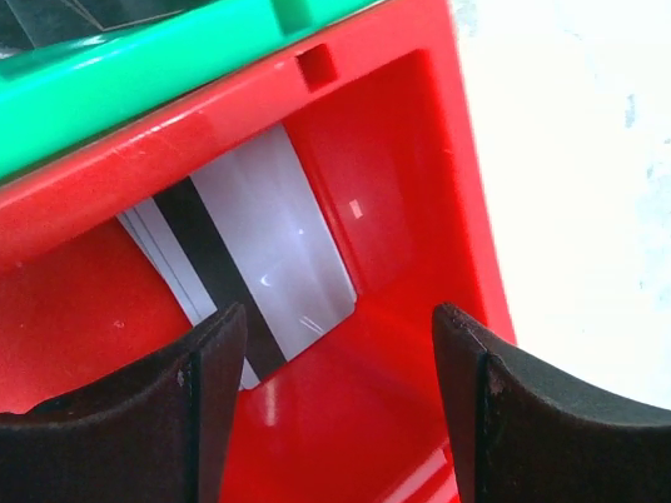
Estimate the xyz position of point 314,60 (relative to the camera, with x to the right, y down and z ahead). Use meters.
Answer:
(-0.004, -0.034, 0.089)

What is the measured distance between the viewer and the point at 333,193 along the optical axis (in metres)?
0.170

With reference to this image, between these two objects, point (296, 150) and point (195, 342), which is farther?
point (296, 150)

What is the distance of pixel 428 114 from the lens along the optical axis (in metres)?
0.108

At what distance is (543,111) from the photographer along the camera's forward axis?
0.250 metres

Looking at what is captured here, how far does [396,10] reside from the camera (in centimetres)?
9.4

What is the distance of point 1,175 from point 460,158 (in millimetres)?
88

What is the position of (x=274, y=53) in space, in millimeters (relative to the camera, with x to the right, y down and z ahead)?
(-11, -35, 87)

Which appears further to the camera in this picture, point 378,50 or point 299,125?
point 299,125

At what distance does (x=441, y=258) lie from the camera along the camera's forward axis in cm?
13.6

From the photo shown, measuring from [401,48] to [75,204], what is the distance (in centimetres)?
6.6

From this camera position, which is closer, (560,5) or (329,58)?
(329,58)

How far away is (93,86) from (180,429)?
60mm

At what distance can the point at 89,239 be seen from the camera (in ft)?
0.462

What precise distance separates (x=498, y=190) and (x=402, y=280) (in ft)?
0.359

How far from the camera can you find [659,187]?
1.121ft

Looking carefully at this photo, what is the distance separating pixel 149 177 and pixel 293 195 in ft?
0.308

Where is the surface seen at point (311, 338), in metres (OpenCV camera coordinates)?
(-0.009, 0.034, 0.189)

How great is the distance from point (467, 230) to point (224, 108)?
68 mm

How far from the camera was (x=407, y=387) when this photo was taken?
0.164 metres

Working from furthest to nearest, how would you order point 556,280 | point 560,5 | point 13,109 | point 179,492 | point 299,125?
point 556,280, point 560,5, point 299,125, point 179,492, point 13,109

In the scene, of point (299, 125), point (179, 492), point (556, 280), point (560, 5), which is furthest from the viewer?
point (556, 280)

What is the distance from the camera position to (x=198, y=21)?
0.253ft
